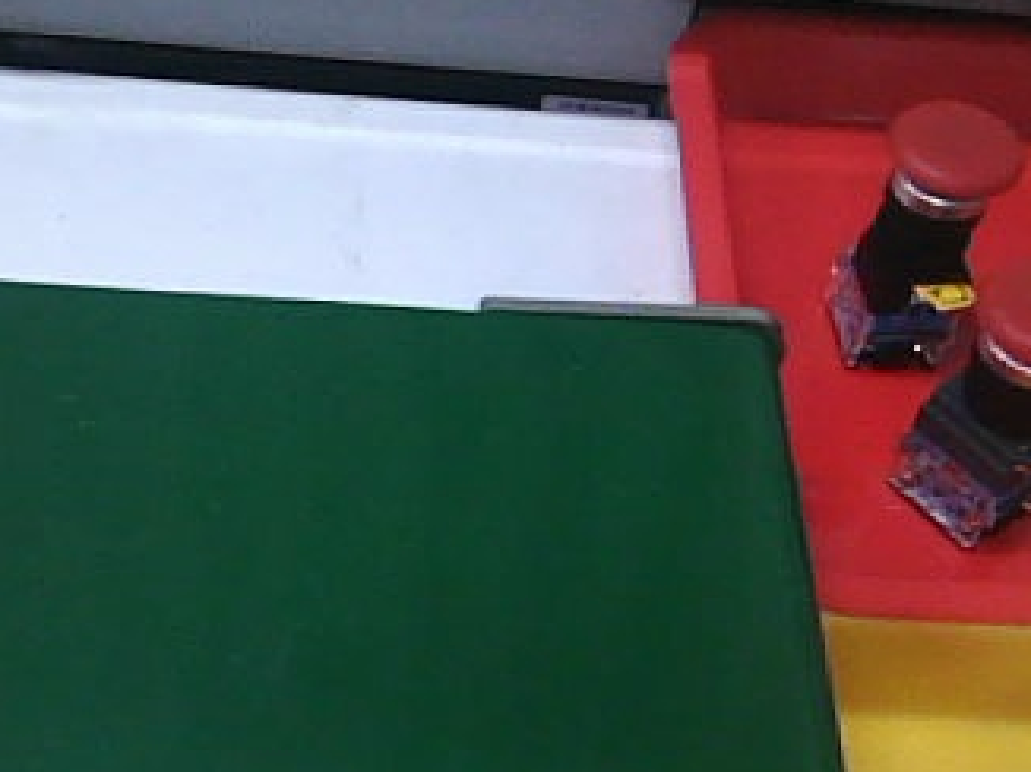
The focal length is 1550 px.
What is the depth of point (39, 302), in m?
0.384
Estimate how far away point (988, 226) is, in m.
0.530
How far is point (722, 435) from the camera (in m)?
0.375
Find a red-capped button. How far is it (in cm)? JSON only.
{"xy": [950, 143], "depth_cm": 43.4}
